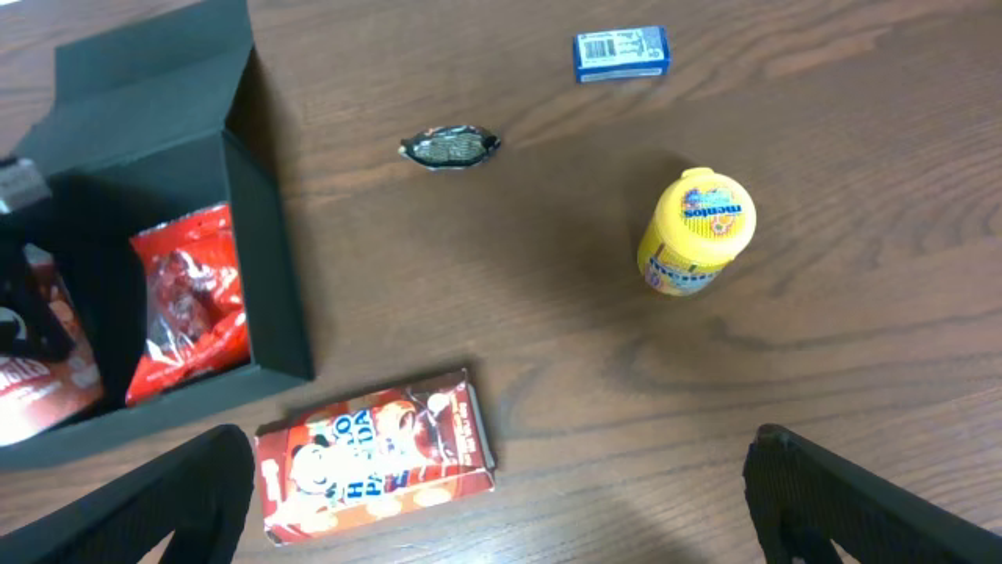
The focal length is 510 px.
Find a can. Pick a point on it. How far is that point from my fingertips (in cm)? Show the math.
Where the fingertips would meet: pixel (495, 466), depth ~ 9.5 cm
Can: pixel (700, 229), depth ~ 29.2 cm
Ahead = object depth - fingertip depth = 29.2 - 9.5 = 19.7 cm
Right of the fingertips ~ 11.8 cm
Down from the fingertips ~ -6.4 cm
Straight-line distance = sqrt(ahead**2 + right**2 + down**2) = sqrt(19.7**2 + 11.8**2 + (-6.4)**2) = 23.8 cm
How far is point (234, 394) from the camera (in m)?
0.337
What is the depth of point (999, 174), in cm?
38.2
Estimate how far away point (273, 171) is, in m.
0.442
